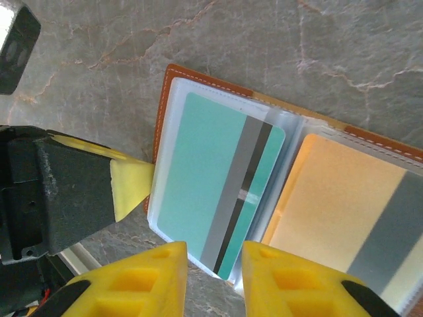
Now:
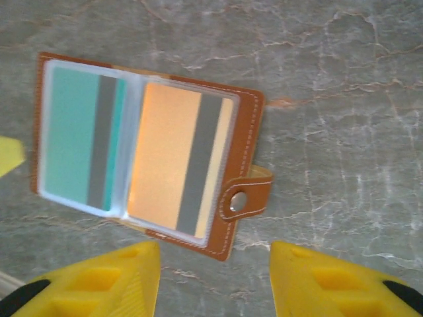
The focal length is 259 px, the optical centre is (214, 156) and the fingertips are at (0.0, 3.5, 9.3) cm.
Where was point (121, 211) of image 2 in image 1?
[237, 280]
